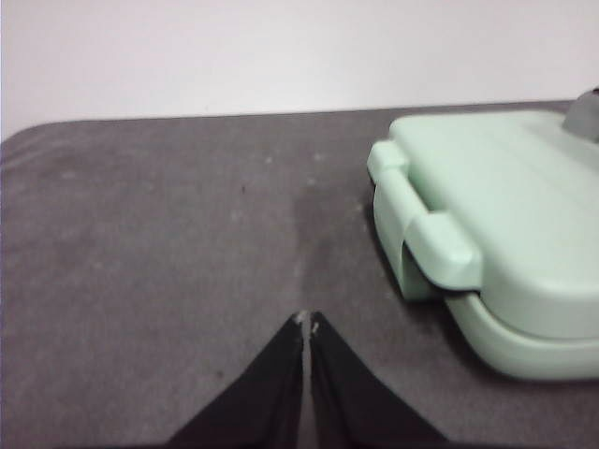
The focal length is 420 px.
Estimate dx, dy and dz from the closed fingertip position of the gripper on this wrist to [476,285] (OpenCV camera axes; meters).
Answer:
(0.089, 0.003, 0.103)

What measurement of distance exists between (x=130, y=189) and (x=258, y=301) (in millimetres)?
240

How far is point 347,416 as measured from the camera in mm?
72

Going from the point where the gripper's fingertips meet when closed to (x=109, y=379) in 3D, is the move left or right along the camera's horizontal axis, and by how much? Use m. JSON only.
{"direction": "left", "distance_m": 0.118}

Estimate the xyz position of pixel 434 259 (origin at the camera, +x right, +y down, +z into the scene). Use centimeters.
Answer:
(7.0, 1.9, 23.1)

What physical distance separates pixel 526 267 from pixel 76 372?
0.850 feet

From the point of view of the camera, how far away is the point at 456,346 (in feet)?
0.887

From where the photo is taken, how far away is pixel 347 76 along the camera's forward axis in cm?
68.6

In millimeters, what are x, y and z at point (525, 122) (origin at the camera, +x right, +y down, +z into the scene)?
(189, -89, 370)

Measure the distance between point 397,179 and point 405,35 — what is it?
443mm

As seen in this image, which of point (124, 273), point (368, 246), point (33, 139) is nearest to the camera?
point (124, 273)

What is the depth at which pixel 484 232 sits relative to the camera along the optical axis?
0.228 meters

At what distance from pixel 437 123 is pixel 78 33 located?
54.4 centimetres

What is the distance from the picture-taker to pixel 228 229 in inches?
15.46

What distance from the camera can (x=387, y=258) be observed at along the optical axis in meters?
0.351

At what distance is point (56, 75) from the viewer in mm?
645

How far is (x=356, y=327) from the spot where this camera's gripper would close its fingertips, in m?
0.171

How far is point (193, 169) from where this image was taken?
1.664 ft

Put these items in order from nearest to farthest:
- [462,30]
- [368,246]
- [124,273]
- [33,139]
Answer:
[124,273], [368,246], [33,139], [462,30]

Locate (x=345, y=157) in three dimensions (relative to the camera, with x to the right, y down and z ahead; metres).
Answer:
(0.049, -0.084, 0.531)

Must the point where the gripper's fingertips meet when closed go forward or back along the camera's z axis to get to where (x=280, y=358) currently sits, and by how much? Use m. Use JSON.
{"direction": "back", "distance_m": 0.031}

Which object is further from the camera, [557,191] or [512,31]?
[512,31]

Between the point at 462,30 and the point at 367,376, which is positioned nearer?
the point at 367,376

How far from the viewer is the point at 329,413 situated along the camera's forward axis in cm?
8.6

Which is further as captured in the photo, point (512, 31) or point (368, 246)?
point (512, 31)

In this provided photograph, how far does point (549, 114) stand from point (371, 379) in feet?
1.271

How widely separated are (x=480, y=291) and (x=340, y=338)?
0.153 meters
